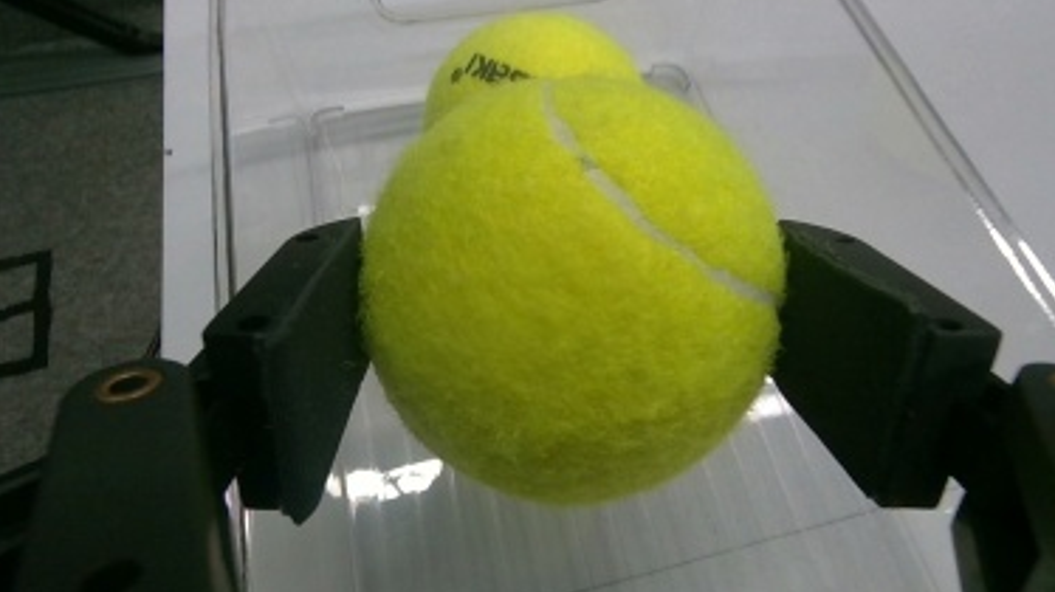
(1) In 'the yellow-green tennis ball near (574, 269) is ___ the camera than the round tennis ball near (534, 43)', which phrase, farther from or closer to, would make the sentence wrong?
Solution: farther from
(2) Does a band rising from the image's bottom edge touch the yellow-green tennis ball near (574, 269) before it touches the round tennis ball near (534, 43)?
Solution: yes
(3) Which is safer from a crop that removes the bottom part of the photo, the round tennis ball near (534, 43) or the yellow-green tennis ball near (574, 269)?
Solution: the round tennis ball
